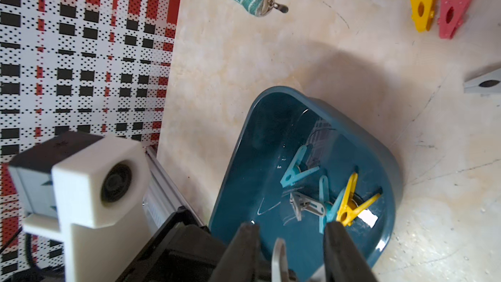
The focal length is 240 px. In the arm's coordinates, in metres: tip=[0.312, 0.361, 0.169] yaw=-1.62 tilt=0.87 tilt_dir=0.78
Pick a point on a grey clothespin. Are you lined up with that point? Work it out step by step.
Grey clothespin: pixel (278, 262)
Going straight down, the gripper lands at: (384, 196)
Offset right in the picture ≈ -0.020 m
Offset up in the picture ≈ -0.016 m
Picture right, in the arm's axes = (cos(yaw), sin(yaw)) = (cos(-1.62), sin(-1.62)) = (-0.049, -0.999)
Picture up, in the arm's axes = (-sin(yaw), cos(yaw)) = (0.999, -0.049)
Move = offset right × picture right + offset up × picture up = -0.020 × (-0.049, -0.999) + (-0.016) × (0.999, -0.049) = (-0.015, 0.021) m
New position = tip + move = (0.312, 0.361) + (-0.015, 0.021) = (0.297, 0.382) m
Distance to move = √((-0.015)² + 0.021²) = 0.026 m
Lined up (within 0.02 m)? 0.026 ≥ 0.02, so no
